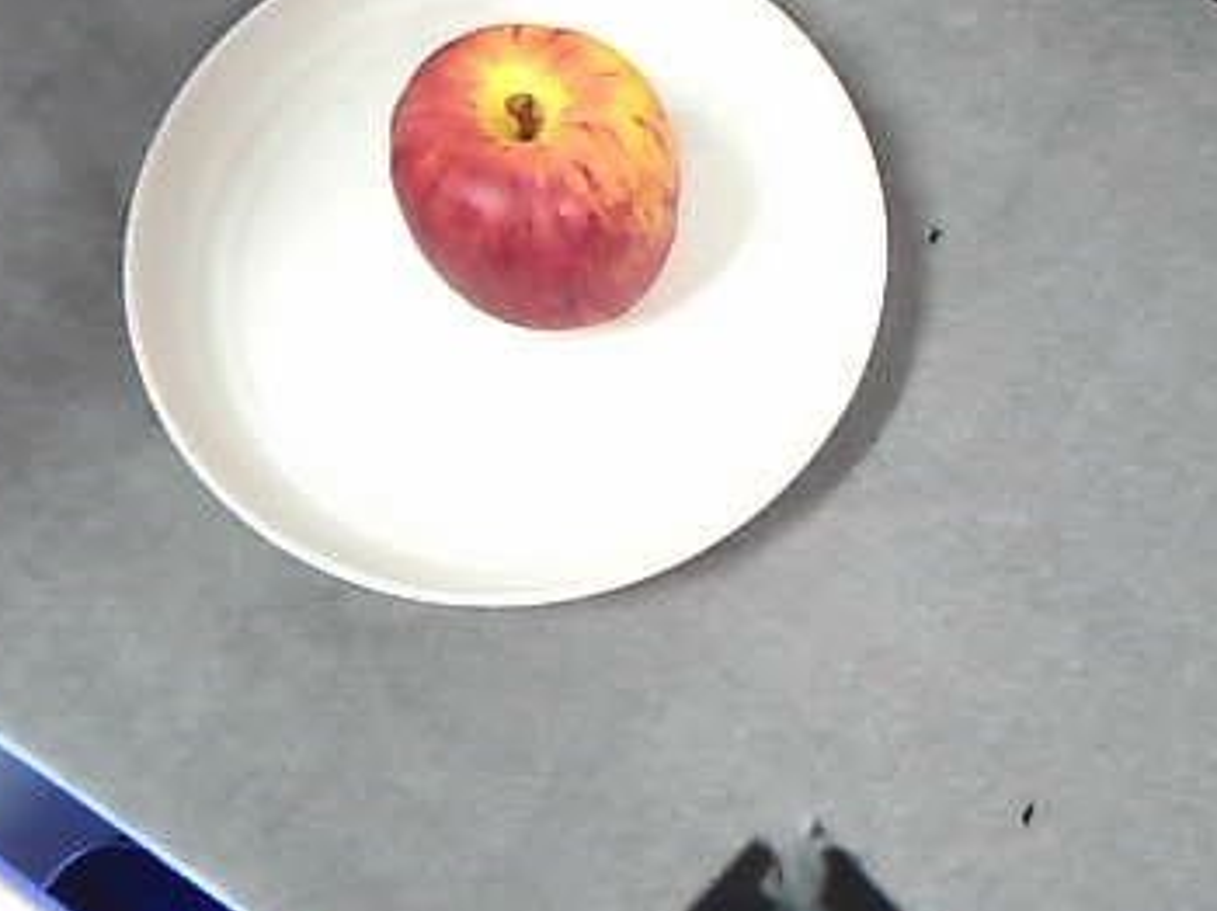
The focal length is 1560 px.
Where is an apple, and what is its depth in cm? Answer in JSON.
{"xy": [533, 172], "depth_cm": 36.9}
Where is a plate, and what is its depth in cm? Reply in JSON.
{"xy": [370, 443], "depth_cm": 42.1}
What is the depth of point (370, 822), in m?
0.404
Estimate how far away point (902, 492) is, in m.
0.429
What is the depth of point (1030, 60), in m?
0.461
